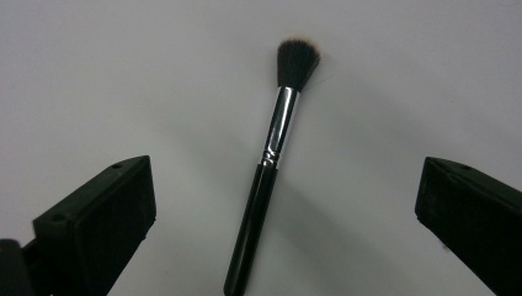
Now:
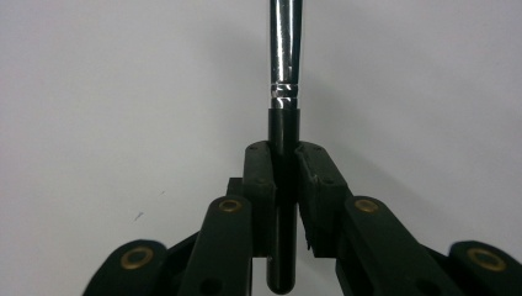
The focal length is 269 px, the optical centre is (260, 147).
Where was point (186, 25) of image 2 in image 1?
[169, 44]
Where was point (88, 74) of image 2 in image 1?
[68, 85]
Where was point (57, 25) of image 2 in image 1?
[37, 32]
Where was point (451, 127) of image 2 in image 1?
[406, 160]
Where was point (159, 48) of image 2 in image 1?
[141, 65]
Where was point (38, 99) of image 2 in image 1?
[15, 106]
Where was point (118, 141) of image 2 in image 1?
[97, 154]
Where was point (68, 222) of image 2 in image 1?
hidden
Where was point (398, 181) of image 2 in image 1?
[357, 207]
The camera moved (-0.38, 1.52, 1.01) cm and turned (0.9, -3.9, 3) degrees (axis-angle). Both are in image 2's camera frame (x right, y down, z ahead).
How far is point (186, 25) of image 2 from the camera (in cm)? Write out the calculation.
In image 1: (169, 44)
Lens distortion: small
Without the rotation = (169, 44) rotated by (-0.9, 3.9, -3) degrees = (184, 55)
Disparity in y = 55 - 25 = 30 px
Pixels from centre = 55 - 147 = -92 px
Depth = (focal length * move down - pixels from centre * move ahead) / disparity = (269 * 1.52 - (-92) * 1.01) / 30 = (408.88 - (-92.92)) / 30 = 501.8 / 30 = 16.7 cm
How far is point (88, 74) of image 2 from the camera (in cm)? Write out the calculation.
In image 1: (68, 85)
Lens distortion: small
Without the rotation = (68, 85) rotated by (-0.9, 3.9, -3) degrees = (92, 101)
Disparity in y = 101 - 74 = 27 px
Pixels from centre = 101 - 147 = -46 px
Depth = (focal length * move down - pixels from centre * move ahead) / disparity = (269 * 1.52 - (-46) * 1.01) / 27 = (408.88 - (-46.46)) / 27 = 455.34 / 27 = 16.9 cm
